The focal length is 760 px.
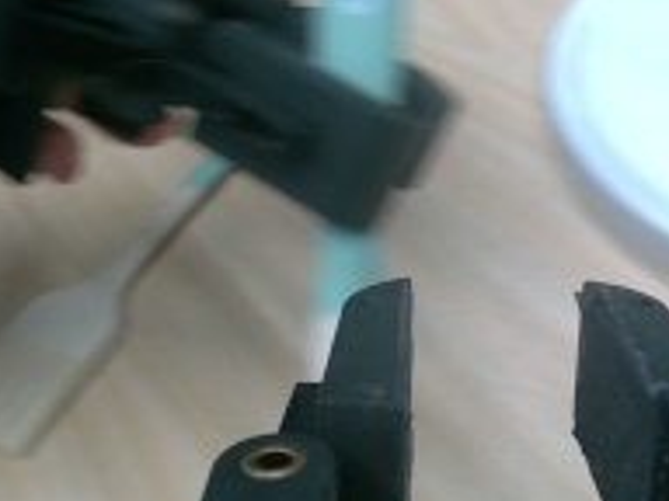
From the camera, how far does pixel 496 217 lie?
228 mm

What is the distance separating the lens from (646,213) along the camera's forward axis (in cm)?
20.0

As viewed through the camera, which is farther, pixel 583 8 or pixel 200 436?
pixel 583 8

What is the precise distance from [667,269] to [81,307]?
16.7 centimetres

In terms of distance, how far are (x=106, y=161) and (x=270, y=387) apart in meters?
0.126

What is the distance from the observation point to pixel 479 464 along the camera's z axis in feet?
0.570

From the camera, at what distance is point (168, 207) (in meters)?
0.256

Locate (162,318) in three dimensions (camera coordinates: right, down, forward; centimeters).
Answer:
(-5.0, 2.0, 22.9)

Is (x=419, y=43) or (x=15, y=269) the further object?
(x=419, y=43)

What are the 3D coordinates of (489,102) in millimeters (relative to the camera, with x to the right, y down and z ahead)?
(55, -52, 266)

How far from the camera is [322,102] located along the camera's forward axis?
0.432 feet

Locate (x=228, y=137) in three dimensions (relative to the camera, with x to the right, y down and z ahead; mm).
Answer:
(-18, -20, 141)

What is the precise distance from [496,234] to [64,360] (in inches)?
4.99

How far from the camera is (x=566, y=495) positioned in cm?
16.4

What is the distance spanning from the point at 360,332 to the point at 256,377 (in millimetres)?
123

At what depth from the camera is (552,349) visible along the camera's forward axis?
19.1 centimetres

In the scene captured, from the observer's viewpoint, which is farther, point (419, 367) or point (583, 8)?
point (583, 8)

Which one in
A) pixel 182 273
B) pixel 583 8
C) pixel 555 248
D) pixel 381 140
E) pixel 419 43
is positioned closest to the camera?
pixel 381 140

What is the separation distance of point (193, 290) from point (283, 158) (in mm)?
104

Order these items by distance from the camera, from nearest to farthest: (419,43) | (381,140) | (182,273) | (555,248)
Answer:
(381,140) < (555,248) < (182,273) < (419,43)

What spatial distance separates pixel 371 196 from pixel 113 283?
12.5 cm

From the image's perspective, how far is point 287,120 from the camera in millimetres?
135

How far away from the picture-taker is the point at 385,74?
14.7 centimetres
